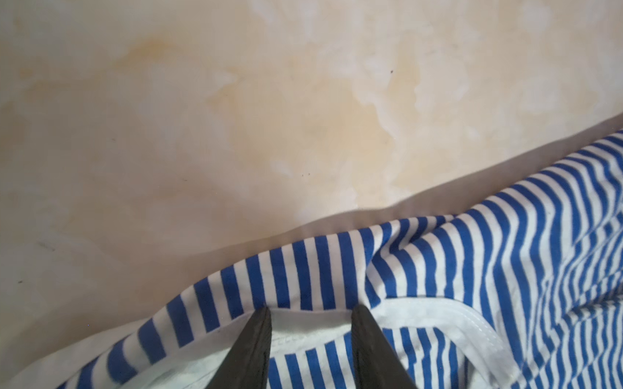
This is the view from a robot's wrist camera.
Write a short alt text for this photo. Blue-and-white striped fabric on a beige surface
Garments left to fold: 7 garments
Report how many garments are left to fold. There are 7 garments left to fold.
i need the depth for point 452,268 Depth: 0.108 m.
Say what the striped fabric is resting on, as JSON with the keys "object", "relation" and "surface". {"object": "striped fabric", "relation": "on", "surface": "beige mottled surface"}
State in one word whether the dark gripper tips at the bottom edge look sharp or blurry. Blurry
Camera-to-point located at 480,326 range? I'd estimate 0.119 m.
